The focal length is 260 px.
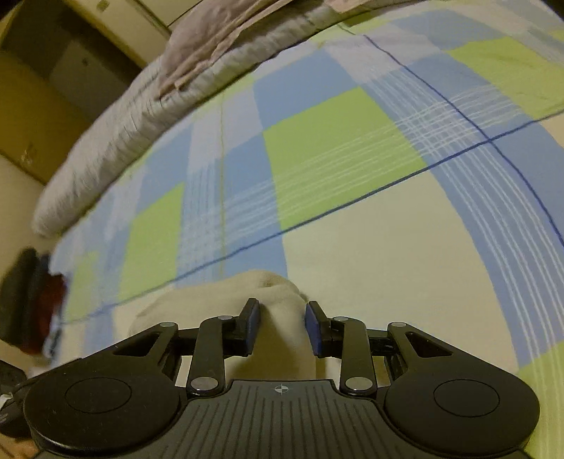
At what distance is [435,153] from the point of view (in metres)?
0.198

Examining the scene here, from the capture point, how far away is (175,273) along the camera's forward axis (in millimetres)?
311

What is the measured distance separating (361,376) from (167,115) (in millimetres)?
626

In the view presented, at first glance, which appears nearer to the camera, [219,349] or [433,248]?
[219,349]

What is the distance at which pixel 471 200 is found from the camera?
6.47 inches

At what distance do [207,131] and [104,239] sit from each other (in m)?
0.337

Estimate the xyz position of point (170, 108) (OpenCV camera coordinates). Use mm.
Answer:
(-244, -311, 502)

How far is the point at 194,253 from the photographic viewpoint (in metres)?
0.306

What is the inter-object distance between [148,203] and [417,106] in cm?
44.8

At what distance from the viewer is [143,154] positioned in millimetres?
571

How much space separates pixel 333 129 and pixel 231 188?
0.143 meters

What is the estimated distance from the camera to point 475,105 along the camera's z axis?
0.188 m

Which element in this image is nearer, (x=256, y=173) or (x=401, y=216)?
(x=401, y=216)

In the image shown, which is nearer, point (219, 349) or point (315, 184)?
point (219, 349)

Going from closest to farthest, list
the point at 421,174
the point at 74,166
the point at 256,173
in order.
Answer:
1. the point at 421,174
2. the point at 256,173
3. the point at 74,166

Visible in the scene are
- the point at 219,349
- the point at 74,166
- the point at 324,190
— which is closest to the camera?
the point at 219,349

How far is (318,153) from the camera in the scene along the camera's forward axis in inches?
10.62

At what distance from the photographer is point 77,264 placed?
55.8cm

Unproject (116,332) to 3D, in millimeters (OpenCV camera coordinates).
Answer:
(-247, 130, 330)

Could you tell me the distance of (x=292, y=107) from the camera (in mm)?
332

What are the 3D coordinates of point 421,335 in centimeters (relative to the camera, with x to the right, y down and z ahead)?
(4.9, 3.1, 7.9)

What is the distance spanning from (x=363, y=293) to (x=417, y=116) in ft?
0.629

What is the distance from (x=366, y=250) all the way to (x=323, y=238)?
0.040 metres
